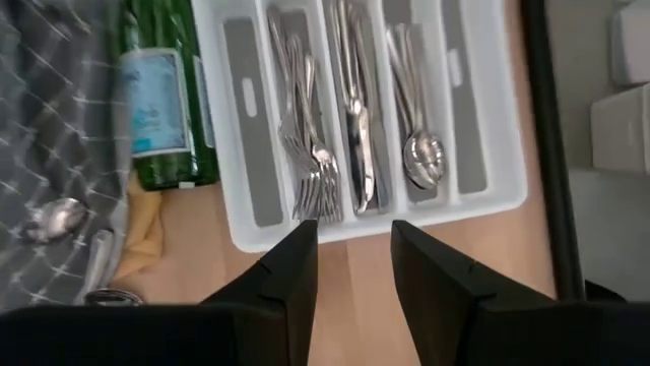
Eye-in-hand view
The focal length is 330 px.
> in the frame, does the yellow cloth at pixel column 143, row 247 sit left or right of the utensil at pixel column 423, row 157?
left
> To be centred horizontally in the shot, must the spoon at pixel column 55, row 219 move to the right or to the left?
right
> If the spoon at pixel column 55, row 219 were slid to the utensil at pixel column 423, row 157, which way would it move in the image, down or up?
up
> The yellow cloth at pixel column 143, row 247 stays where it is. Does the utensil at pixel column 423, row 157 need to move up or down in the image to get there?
down
